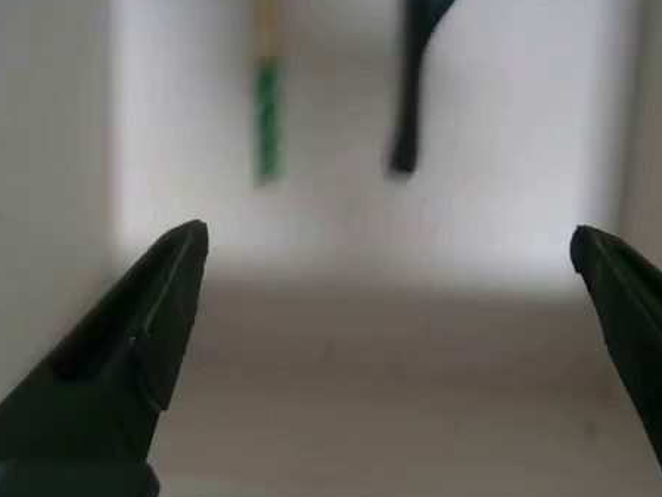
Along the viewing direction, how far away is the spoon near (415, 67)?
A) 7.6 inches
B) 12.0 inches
B
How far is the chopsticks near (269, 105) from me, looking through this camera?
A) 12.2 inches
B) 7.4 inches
A
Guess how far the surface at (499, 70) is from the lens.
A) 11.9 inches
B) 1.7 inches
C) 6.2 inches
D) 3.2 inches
A
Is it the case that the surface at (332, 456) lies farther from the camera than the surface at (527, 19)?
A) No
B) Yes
A
